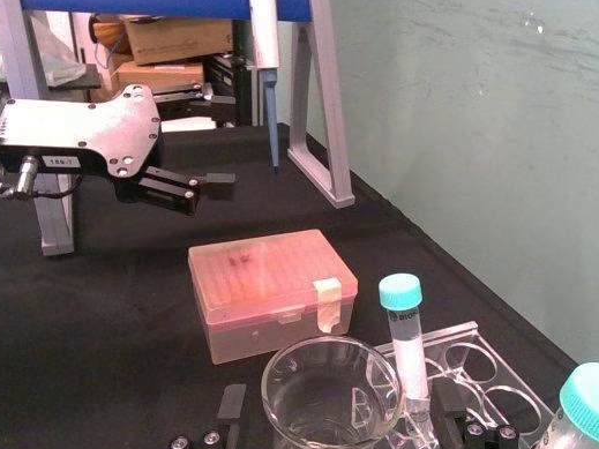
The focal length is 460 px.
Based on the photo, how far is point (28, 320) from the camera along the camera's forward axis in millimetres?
366

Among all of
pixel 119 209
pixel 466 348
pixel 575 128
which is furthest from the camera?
pixel 575 128

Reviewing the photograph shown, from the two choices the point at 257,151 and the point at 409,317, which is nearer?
the point at 409,317

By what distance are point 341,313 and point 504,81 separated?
20.81 inches

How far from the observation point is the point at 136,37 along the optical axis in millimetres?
1649

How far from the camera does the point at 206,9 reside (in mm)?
436

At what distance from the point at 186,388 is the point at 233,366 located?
0.121ft

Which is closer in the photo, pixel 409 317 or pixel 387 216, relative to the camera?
pixel 409 317

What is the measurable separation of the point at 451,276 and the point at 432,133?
494 mm

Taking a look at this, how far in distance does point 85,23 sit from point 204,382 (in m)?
2.212

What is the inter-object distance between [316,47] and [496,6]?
1.219ft

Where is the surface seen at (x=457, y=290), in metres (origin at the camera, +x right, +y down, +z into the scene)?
(0.152, 0.063, 0.428)

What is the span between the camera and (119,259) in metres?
0.440

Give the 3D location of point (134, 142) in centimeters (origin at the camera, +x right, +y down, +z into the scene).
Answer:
(-10.4, -5.2, 29.5)

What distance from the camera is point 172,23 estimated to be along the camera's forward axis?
162.8cm

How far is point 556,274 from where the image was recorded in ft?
2.176

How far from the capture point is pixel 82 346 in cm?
34.5

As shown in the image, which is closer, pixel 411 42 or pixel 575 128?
pixel 575 128

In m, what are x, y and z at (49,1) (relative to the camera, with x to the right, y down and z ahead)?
(-0.205, -0.183, 0.386)

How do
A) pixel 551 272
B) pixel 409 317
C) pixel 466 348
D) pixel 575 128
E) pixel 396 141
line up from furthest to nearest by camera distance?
pixel 396 141
pixel 551 272
pixel 575 128
pixel 466 348
pixel 409 317

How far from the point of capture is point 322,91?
1.665 ft

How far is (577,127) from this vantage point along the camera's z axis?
0.595 metres

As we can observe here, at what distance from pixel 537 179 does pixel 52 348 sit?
0.652 m
